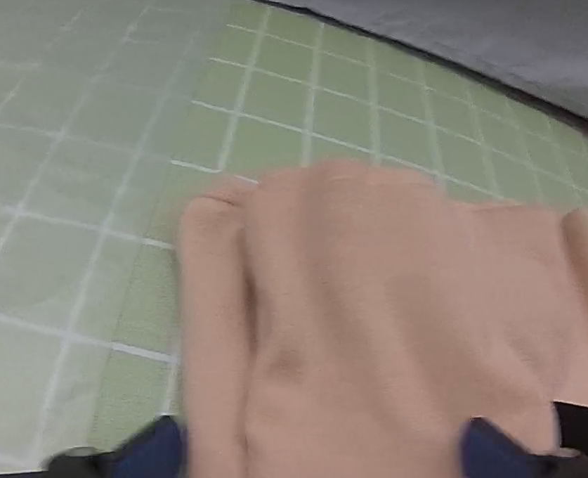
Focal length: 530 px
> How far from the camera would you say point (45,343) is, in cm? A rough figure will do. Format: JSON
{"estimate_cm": 16}
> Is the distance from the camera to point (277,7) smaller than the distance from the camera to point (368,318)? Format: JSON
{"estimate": false}
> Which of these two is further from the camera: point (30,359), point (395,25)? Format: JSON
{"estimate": "point (395,25)"}
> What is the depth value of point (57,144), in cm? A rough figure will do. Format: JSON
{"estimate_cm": 21}
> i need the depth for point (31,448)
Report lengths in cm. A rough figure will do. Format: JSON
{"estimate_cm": 13}
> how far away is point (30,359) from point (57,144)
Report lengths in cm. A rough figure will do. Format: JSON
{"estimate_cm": 10}
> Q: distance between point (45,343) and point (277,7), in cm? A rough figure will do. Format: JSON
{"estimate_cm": 29}
